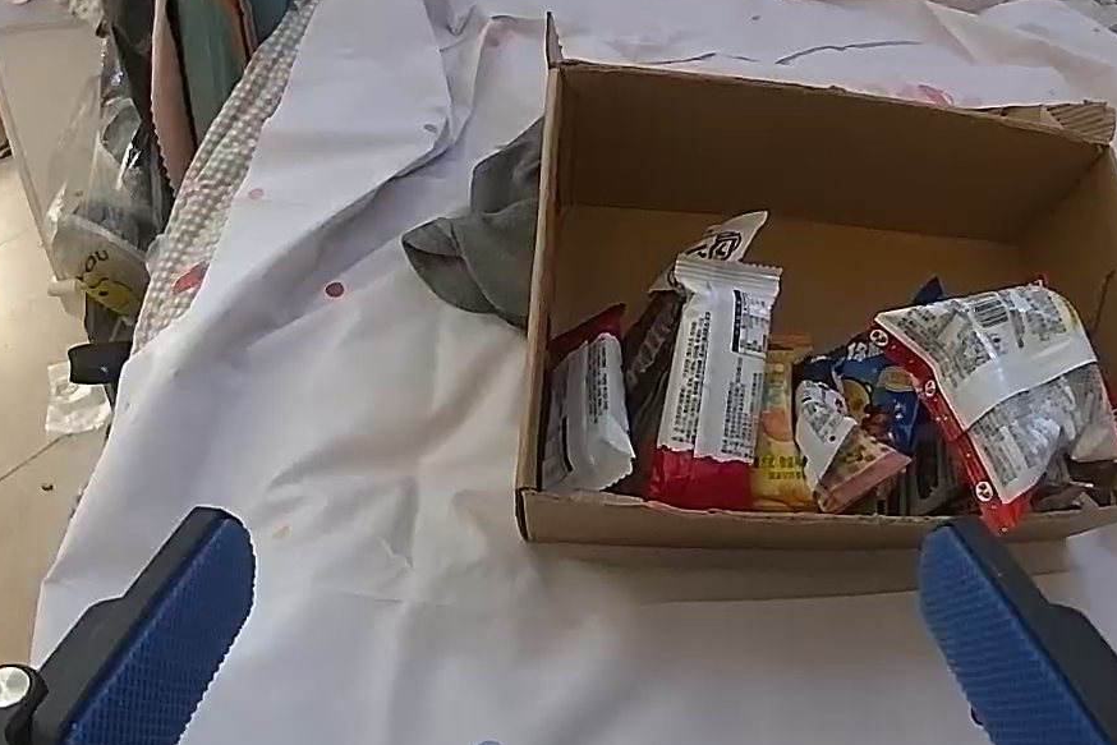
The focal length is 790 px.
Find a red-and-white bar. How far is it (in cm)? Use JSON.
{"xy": [715, 389], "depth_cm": 28.5}
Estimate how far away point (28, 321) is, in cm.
105.0
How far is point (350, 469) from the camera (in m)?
0.339
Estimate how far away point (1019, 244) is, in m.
0.410
